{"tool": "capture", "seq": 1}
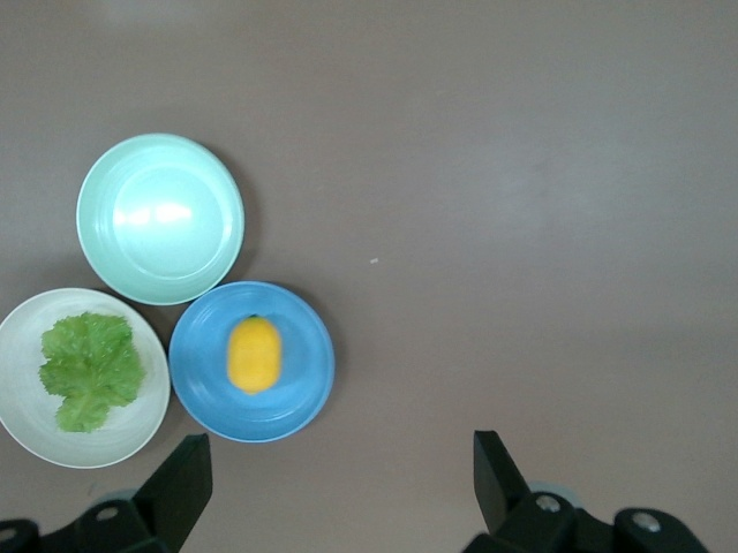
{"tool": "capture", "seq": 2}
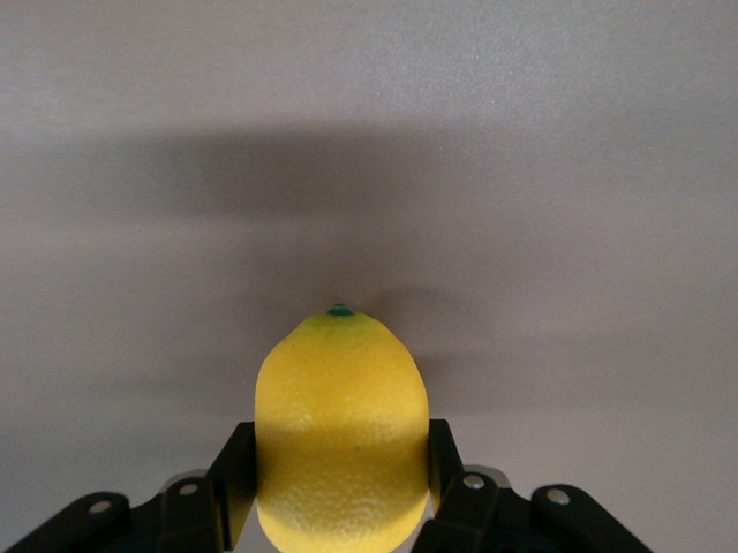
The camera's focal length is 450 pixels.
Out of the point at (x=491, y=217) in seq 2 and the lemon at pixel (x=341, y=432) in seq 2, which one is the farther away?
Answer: the point at (x=491, y=217) in seq 2
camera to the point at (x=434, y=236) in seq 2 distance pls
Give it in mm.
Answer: 165 millimeters
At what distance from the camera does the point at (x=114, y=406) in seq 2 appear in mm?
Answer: 192 millimeters
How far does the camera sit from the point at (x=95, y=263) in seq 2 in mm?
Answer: 170 millimeters
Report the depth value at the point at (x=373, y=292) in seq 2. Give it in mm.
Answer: 173 millimeters
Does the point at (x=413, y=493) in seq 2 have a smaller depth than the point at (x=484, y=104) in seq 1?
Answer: yes
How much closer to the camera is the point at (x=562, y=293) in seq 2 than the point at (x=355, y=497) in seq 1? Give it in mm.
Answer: 398 millimeters
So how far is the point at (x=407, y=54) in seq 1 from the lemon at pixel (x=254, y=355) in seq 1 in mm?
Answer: 384 millimeters
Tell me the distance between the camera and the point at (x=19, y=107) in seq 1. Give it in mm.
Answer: 534 millimeters
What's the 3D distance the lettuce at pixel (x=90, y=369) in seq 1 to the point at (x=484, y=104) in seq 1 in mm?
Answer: 565 millimeters
